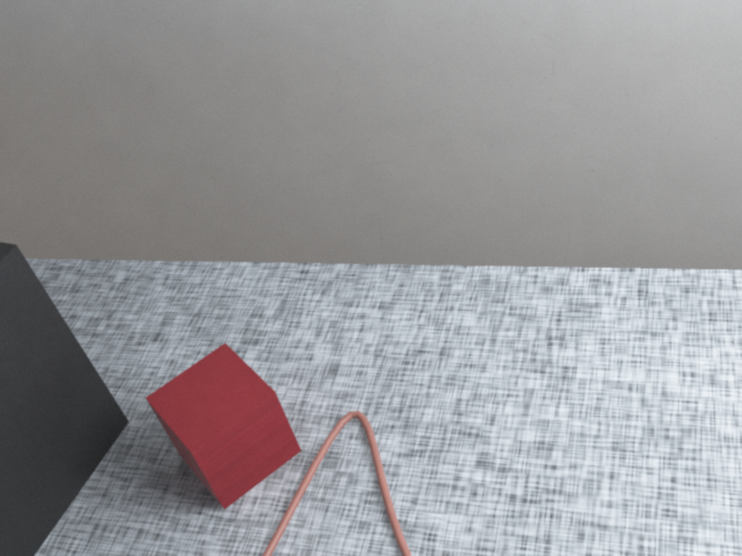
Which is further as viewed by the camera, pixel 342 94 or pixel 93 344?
pixel 342 94

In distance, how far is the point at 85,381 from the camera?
423 mm

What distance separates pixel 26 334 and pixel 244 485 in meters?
0.114

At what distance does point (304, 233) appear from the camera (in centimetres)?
79.5

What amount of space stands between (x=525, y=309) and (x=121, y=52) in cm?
41.5

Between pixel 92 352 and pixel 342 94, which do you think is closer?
pixel 92 352

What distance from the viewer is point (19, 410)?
389mm

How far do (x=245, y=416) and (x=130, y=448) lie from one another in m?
0.089

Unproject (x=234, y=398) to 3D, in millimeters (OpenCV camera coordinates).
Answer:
(-59, 52, 393)

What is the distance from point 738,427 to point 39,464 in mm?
302

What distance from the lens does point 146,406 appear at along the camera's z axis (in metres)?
0.460

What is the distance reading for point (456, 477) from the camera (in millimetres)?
391

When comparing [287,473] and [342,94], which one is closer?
[287,473]

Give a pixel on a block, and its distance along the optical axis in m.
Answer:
(225, 423), 0.383 m

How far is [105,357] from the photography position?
1.619ft

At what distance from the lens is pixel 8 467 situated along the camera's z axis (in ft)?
1.271

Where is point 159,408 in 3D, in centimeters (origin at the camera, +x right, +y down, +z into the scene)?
(-9.3, 5.7, 39.8)

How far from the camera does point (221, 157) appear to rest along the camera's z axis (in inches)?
29.77
